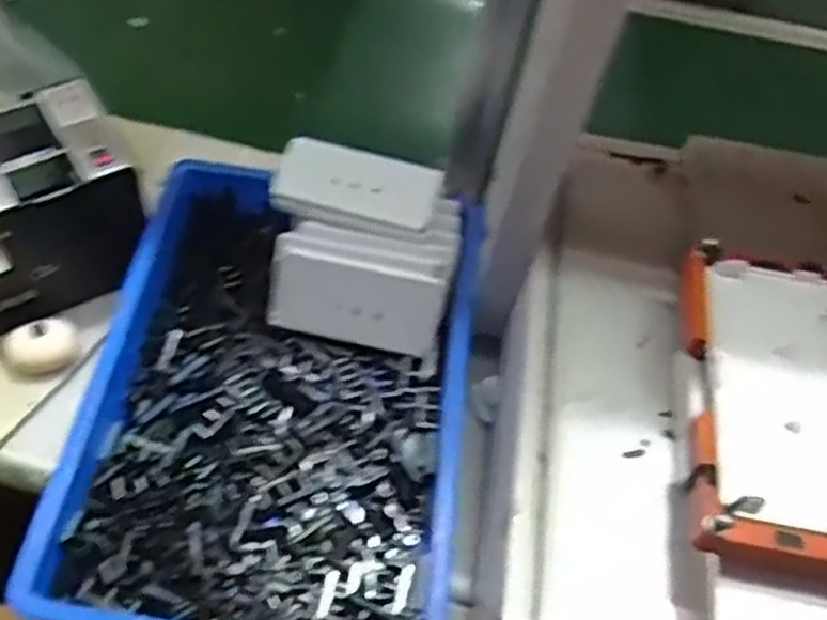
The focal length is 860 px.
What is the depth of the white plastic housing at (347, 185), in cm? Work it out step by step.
Endpoints: (277, 169), (435, 207)
True size ≈ 14.3 cm
Size in the image = √((435 - 277)² + (207 - 169)²) = 163 px
Distance = focal length · true size / size in the image = 860 · 14.3 / 163 = 75.4 cm
